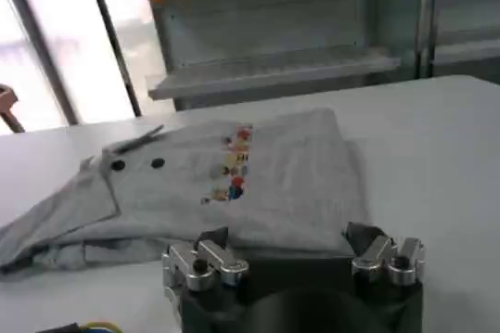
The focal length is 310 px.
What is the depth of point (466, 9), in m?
1.382
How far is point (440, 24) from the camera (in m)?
1.403
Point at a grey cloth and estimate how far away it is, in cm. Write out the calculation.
Location: (136, 204)
Edges: (46, 198), (358, 180)
Apparent size = √((358 - 46)² + (198 - 180)²) = 313 px
Physical size ≈ 28.4 cm
Distance from the camera = focal length · physical size / apparent size = 310 · 28.4 / 313 = 28.1 cm
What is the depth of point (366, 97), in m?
0.532
